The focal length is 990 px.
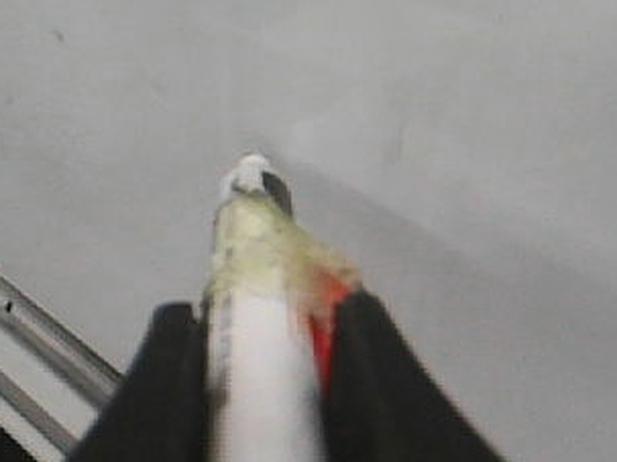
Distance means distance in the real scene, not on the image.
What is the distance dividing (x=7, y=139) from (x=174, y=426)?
237mm

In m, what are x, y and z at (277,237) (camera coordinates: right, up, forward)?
(-0.005, -0.001, 0.148)

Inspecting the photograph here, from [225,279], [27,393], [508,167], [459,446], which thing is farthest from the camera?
[27,393]

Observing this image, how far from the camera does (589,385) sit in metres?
0.194

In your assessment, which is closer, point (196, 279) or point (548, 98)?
point (548, 98)

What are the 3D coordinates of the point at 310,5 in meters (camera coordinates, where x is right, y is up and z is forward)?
(0.000, 0.044, 0.190)

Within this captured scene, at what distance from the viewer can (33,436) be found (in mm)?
449

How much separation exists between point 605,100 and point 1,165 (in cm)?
21.7

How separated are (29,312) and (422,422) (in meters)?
0.295

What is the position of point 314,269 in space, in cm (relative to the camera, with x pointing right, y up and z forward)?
(0.1, -0.5, 14.4)

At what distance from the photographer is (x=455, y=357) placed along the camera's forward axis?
0.712 feet

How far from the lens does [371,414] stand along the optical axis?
8.9cm

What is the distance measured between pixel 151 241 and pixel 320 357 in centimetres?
17.2

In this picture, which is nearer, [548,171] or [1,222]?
[548,171]

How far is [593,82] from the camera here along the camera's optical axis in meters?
0.158

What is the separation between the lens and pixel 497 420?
218mm

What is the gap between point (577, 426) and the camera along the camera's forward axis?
0.666 ft

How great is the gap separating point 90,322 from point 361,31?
0.182 metres

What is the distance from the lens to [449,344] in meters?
0.216

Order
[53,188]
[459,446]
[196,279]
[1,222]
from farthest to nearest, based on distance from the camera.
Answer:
1. [1,222]
2. [53,188]
3. [196,279]
4. [459,446]

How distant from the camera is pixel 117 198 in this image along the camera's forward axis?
279 mm

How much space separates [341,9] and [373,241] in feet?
0.176
